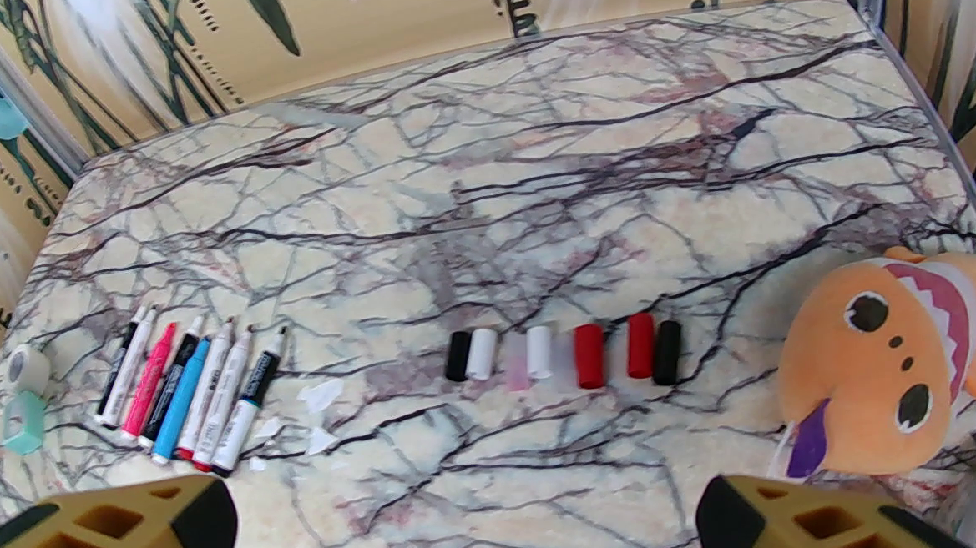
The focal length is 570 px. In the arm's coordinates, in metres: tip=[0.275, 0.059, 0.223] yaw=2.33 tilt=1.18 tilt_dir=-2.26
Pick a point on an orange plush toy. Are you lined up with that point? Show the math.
Orange plush toy: pixel (907, 377)
Spot straight below the gripper: (598, 539)
Offset right in the picture: about 0.158 m
Offset up in the picture: about 0.032 m
Picture right, in the arm's axes = (cos(yaw), sin(yaw)) = (cos(2.33), sin(2.33)) = (-0.688, 0.725)
Picture up, in the arm's axes = (-sin(yaw), cos(yaw)) = (-0.725, -0.688)
Move = offset right * picture right + offset up * picture up = 0.158 * (-0.688, 0.725) + 0.032 * (-0.725, -0.688) = (-0.132, 0.093) m
Goal = tip + move = (0.275, 0.059) + (-0.132, 0.093) = (0.143, 0.152) m
Length of the move = sqrt((-0.132)^2 + 0.093^2) = 0.161 m
Lined up (within 0.02 m)? 0.161 >= 0.02, so no
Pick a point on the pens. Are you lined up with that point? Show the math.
Pens: pixel (191, 388)
Spot straight below the gripper: (598, 539)
Offset right in the picture: about -0.310 m
Offset up in the picture: about 0.115 m
Picture right, in the arm's axes = (cos(yaw), sin(yaw)) = (cos(2.33), sin(2.33)) = (-0.688, 0.725)
Picture up, in the arm's axes = (-sin(yaw), cos(yaw)) = (-0.725, -0.688)
Move = offset right * picture right + offset up * picture up = -0.310 * (-0.688, 0.725) + 0.115 * (-0.725, -0.688) = (0.130, -0.304) m
Goal = tip + move = (0.275, 0.059) + (0.130, -0.304) = (0.405, -0.245) m
Length of the move = sqrt(0.130^2 + (-0.304)^2) = 0.331 m
Lined up (within 0.02 m)? 0.331 >= 0.02, so no
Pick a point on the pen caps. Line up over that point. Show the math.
Pen caps: pixel (590, 357)
Spot straight below the gripper: (598, 539)
Offset right in the picture: about 0.006 m
Offset up in the picture: about 0.110 m
Picture right, in the arm's axes = (cos(yaw), sin(yaw)) = (cos(2.33), sin(2.33)) = (-0.688, 0.725)
Picture up, in the arm's axes = (-sin(yaw), cos(yaw)) = (-0.725, -0.688)
Move = offset right * picture right + offset up * picture up = 0.006 * (-0.688, 0.725) + 0.110 * (-0.725, -0.688) = (-0.084, -0.071) m
Goal = tip + move = (0.275, 0.059) + (-0.084, -0.071) = (0.191, -0.012) m
Length of the move = sqrt((-0.084)^2 + (-0.071)^2) = 0.110 m
Lined up already (within 0.02 m)? 0.110 >= 0.02, so no
